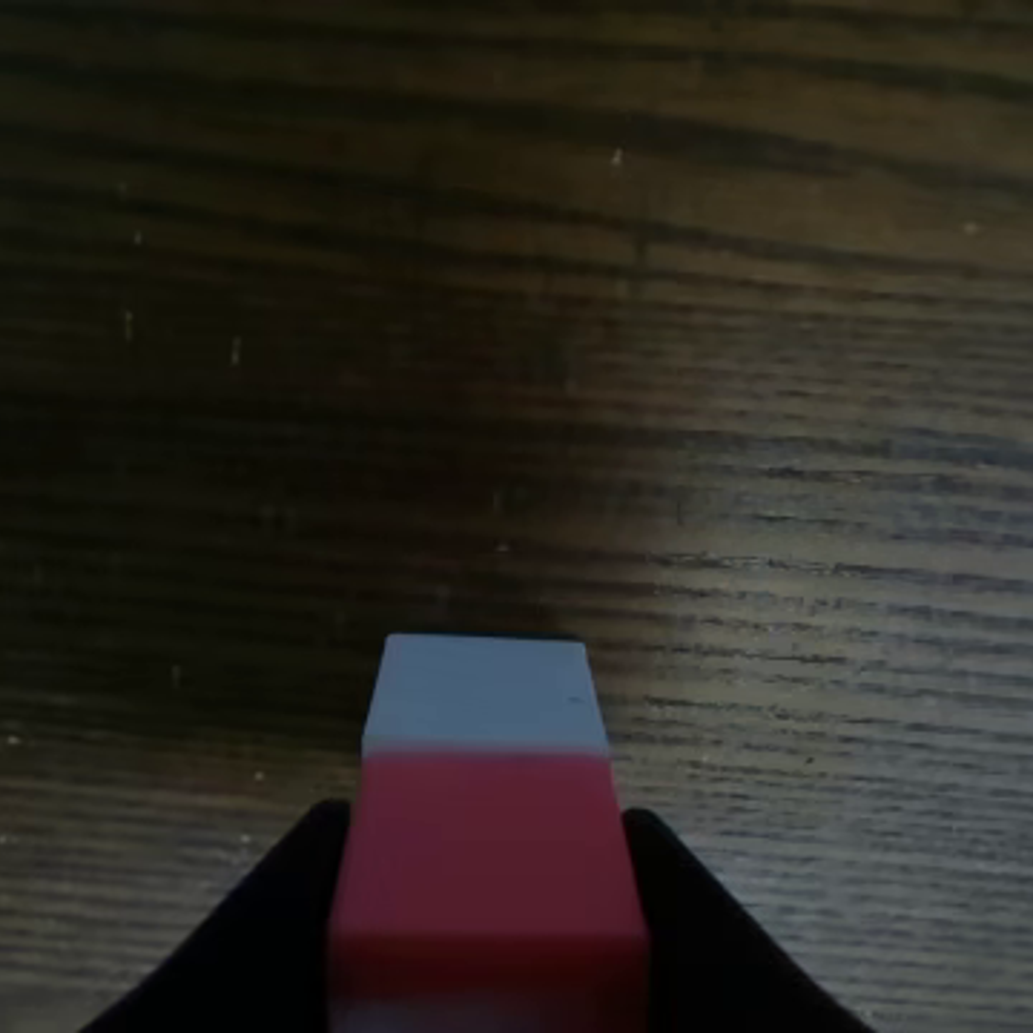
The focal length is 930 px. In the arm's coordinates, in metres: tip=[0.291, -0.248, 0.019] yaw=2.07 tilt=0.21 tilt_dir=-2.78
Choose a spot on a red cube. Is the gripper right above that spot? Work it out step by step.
Red cube: pixel (472, 896)
Going straight down, the gripper lands at: (475, 730)
Offset right in the image ≈ -0.002 m
Offset up in the image ≈ 0.013 m, after correcting for the viewing angle (in raw pixels, the point is below the landing spot)
Image right, in the arm's axes = (cos(yaw), sin(yaw)) = (cos(2.07), sin(2.07)) = (-0.479, 0.878)
Image up, in the arm's axes = (-sin(yaw), cos(yaw)) = (-0.878, -0.479)
Move = offset right × image right + offset up × image up = -0.002 × (-0.479, 0.878) + 0.013 × (-0.878, -0.479) = (-0.010, -0.008) m
Target = tip + move = (0.291, -0.248) + (-0.010, -0.008) = (0.281, -0.256) m
Distance to move = √((-0.010)² + (-0.008)²) = 0.013 m
Lined up (within 0.02 m)? 0.013 < 0.02, so yes
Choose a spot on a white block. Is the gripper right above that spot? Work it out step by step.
White block: pixel (480, 698)
Going straight down, the gripper lands at: (475, 730)
Offset right in the image ≈ 0.000 m
Offset up in the image ≈ 0.014 m
Image right, in the arm's axes = (cos(yaw), sin(yaw)) = (cos(2.07), sin(2.07)) = (-0.479, 0.878)
Image up, in the arm's axes = (-sin(yaw), cos(yaw)) = (-0.878, -0.479)
Move = offset right × image right + offset up × image up = 0.000 × (-0.479, 0.878) + 0.014 × (-0.878, -0.479) = (-0.012, -0.007) m
Target = tip + move = (0.291, -0.248) + (-0.012, -0.007) = (0.279, -0.255) m
Distance to move = √((-0.012)² + (-0.007)²) = 0.014 m
Lined up (within 0.02 m)? 0.014 < 0.02, so yes
